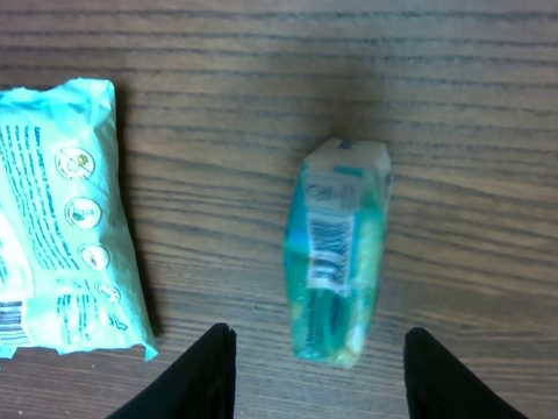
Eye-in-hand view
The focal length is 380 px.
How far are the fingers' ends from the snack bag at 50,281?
I'd put it at 14 centimetres.
